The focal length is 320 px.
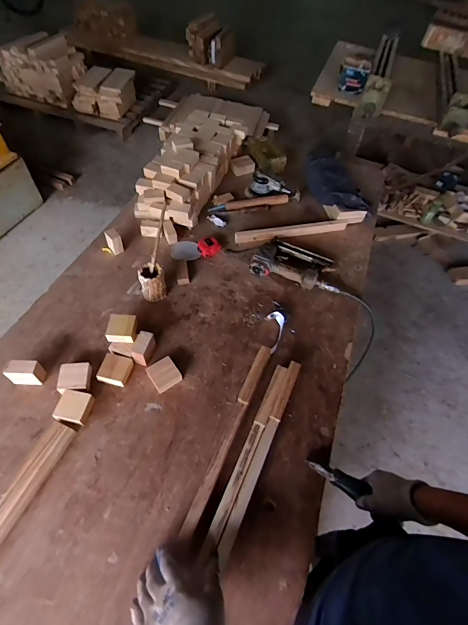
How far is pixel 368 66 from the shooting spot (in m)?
1.386

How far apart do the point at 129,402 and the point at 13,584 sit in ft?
1.124

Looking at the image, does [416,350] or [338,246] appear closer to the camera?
[338,246]

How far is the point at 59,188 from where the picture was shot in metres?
2.049

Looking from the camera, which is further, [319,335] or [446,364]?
[446,364]

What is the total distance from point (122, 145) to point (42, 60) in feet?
2.220

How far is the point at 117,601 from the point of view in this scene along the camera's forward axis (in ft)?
1.782

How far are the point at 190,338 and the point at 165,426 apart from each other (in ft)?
0.740

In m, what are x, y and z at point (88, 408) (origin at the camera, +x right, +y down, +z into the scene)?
(-0.314, 0.205, 0.699)

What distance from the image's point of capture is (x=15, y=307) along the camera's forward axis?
1.632 m

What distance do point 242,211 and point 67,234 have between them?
4.267 ft

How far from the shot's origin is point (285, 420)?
73.2cm

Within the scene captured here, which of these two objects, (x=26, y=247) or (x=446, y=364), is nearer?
(x=446, y=364)

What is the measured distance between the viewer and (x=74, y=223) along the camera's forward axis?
1936 millimetres

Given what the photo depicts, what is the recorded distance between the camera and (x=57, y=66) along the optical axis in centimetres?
218.2

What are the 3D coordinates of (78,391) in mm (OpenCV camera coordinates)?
(-337, 171, 705)

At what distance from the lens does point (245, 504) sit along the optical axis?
611mm

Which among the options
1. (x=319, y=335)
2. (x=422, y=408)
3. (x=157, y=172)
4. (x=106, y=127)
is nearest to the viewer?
(x=319, y=335)

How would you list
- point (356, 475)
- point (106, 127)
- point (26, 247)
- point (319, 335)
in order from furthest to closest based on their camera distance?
point (106, 127)
point (26, 247)
point (356, 475)
point (319, 335)

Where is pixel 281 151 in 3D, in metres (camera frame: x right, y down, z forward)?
(0.179, -0.605, 1.223)

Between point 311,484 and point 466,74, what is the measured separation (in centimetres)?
176.0

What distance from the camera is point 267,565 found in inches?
22.84

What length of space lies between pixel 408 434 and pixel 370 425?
0.159 m
